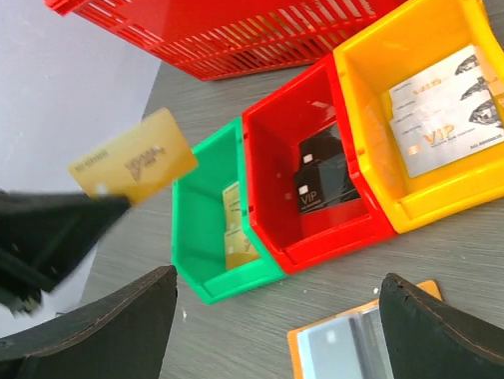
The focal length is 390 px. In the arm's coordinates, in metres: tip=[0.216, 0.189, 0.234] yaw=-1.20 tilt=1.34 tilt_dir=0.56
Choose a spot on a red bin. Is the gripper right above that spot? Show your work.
Red bin: at (306, 106)
Where the gripper would land: (456, 341)
Gap right in the image ≈ -0.098 m
Gap up in the image ≈ 0.246 m
Image right, in the arm's axes = (cos(yaw), sin(yaw)) = (cos(-1.20), sin(-1.20)) = (0.362, -0.932)
Image up, in the arm's axes = (-sin(yaw), cos(yaw)) = (0.932, 0.362)
Move = gap right × image right + gap up × image up = -0.098 × (0.362, -0.932) + 0.246 × (0.932, 0.362) = (0.194, 0.180) m
Target = tip + move = (0.216, 0.189) + (0.194, 0.180) = (0.410, 0.369) m
Length of the move = √(0.194² + 0.180²) = 0.265 m
Lined up (within 0.02 m)? 0.265 ≥ 0.02, so no
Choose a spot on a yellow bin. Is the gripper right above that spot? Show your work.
Yellow bin: at (431, 26)
Where the gripper would land: (456, 341)
Gap right in the image ≈ 0.039 m (as if seen from straight overhead; perspective puts the point's pixel left of the landing spot)
Gap up in the image ≈ 0.260 m
Image right, in the arm's axes = (cos(yaw), sin(yaw)) = (cos(-1.20), sin(-1.20)) = (0.362, -0.932)
Image up, in the arm's axes = (-sin(yaw), cos(yaw)) = (0.932, 0.362)
Move = gap right × image right + gap up × image up = 0.039 × (0.362, -0.932) + 0.260 × (0.932, 0.362) = (0.256, 0.058) m
Target = tip + move = (0.216, 0.189) + (0.256, 0.058) = (0.472, 0.247) m
Length of the move = √(0.256² + 0.058²) = 0.262 m
Lined up (within 0.02 m)? 0.262 ≥ 0.02, so no
